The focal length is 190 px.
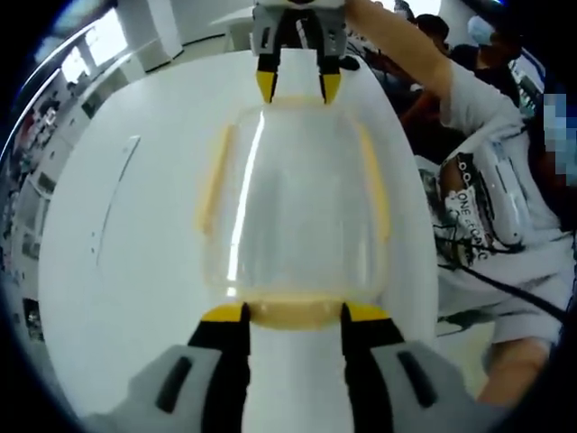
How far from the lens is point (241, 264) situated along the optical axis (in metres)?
0.214

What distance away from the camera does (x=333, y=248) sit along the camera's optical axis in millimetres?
222

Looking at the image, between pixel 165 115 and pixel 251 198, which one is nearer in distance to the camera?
pixel 251 198

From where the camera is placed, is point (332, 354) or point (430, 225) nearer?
point (332, 354)

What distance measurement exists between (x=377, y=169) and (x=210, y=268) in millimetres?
274

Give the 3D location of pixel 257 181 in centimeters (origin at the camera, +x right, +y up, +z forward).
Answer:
(-4.6, 4.6, 24.8)

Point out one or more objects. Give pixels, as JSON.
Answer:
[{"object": "round white table", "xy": [117, 271]}, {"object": "white printed shirt", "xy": [491, 193]}]

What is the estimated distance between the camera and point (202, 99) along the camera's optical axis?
1.112 ft

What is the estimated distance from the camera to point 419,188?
0.256 m

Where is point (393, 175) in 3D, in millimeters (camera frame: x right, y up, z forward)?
(159, 64, 263)

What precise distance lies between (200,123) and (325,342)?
1.341 feet

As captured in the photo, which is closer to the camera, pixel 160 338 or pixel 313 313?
pixel 313 313

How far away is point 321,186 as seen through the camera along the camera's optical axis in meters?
0.245

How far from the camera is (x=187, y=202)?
0.243 meters

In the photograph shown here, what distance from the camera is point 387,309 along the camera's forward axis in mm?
192

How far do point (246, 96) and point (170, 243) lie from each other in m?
0.316

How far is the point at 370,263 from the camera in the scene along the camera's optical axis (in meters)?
0.215

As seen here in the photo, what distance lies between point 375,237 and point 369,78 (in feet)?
1.482
